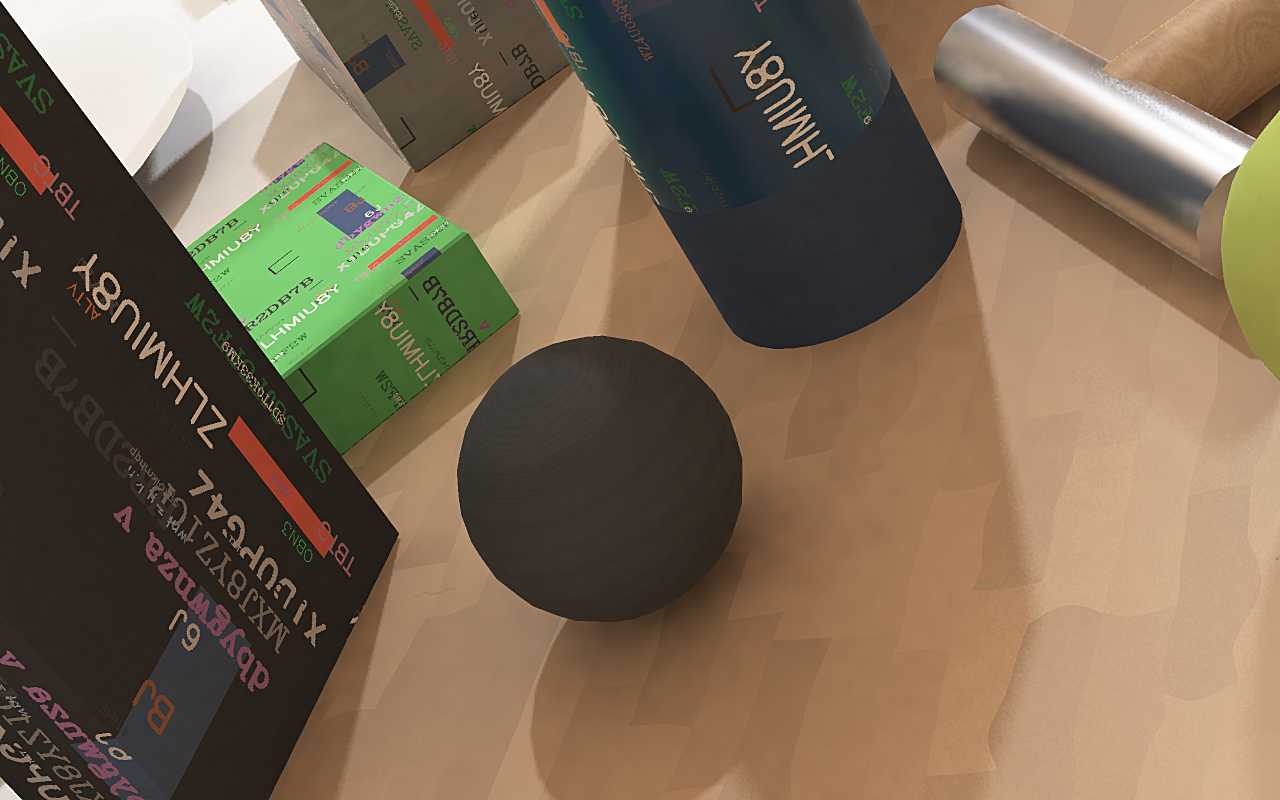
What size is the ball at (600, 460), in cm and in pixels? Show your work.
Physical span ≈ 5.5 cm
Edge pixels: (600, 336), (600, 621)
Span in pixels = 621 - 336 = 285 px
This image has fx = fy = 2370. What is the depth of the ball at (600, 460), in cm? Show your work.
Depth = focal length × physical span / span in pixels = 2370 × 5.5 / 285 = 45.7 cm
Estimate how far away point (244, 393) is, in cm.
50.6
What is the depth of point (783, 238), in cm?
50.4
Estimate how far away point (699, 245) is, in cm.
51.5
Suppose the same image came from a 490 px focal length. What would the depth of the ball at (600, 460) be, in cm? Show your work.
Depth = focal length × physical span / span in pixels = 490 × 5.5 / 285 = 9.5 cm
